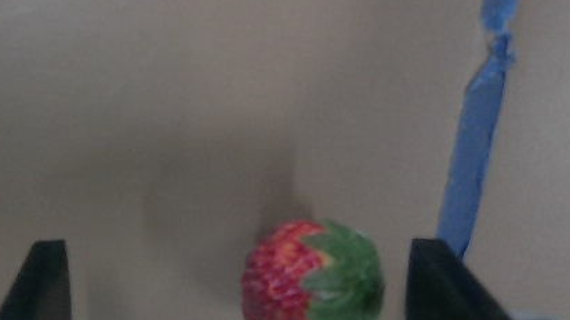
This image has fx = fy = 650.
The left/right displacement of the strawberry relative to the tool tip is 0.016 m right.
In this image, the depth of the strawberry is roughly 0.141 m.
